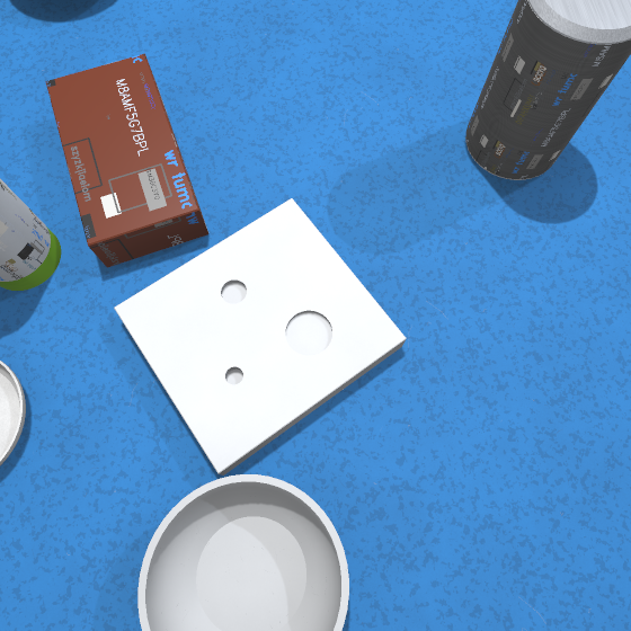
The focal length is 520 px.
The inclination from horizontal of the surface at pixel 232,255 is 0 deg.
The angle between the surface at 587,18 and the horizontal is 0 deg.
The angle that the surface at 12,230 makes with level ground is 90 deg.
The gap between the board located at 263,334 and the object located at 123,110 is 0.018m.
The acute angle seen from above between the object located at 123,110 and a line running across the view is 69 deg.
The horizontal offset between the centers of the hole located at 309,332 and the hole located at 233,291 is 0.053m.
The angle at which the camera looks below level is 70 deg.
